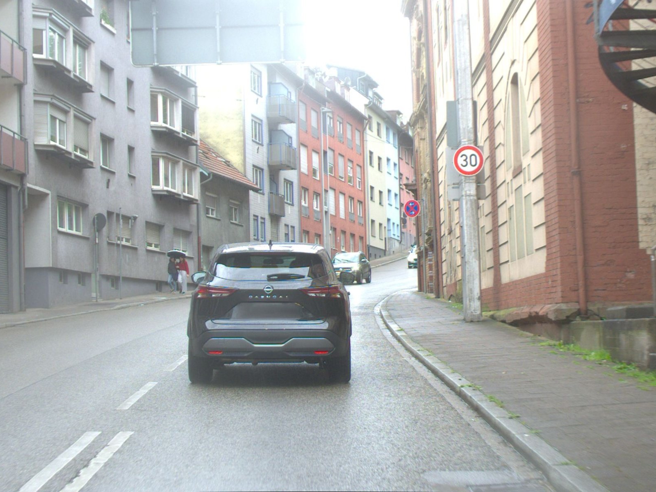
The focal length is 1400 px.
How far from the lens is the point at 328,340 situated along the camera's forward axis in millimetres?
14795

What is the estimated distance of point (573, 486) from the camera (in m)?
9.03

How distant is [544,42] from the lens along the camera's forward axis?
2183cm

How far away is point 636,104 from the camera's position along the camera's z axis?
730 inches

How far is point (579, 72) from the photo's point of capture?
778 inches

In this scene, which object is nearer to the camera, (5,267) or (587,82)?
(587,82)

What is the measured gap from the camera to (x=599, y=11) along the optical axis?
65.1 ft

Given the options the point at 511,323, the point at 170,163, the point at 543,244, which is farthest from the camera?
the point at 170,163

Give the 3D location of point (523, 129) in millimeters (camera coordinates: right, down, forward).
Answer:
(3411, -2021, 24521)

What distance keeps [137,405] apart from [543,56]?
1016 cm

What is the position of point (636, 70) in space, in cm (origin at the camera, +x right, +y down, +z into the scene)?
(399, -225, 1819)

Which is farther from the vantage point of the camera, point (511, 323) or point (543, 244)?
point (511, 323)

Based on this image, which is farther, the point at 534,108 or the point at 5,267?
the point at 5,267

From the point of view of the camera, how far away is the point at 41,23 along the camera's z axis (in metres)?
43.9

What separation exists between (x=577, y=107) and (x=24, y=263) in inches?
1011

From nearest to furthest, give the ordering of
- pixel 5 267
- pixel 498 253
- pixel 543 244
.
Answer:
pixel 543 244
pixel 498 253
pixel 5 267

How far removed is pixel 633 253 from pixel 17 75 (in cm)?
2528

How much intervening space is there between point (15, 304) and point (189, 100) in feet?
72.9

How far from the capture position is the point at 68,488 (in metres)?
9.26

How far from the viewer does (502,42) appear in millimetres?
27046

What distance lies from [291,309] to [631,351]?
4.24m

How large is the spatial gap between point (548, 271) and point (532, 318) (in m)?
1.97

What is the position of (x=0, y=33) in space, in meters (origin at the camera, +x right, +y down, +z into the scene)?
(-9.04, -5.81, 38.61)
